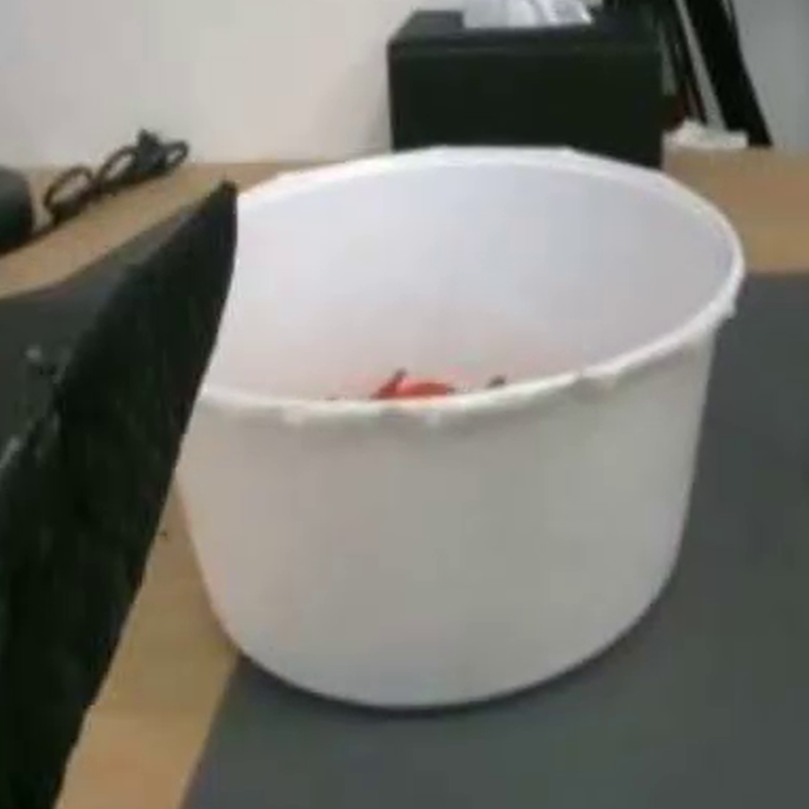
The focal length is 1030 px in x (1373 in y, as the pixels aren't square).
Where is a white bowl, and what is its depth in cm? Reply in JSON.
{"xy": [397, 551], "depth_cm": 30.8}
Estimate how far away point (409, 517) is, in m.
0.30
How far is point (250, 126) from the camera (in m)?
0.89
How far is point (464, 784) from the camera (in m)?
0.31
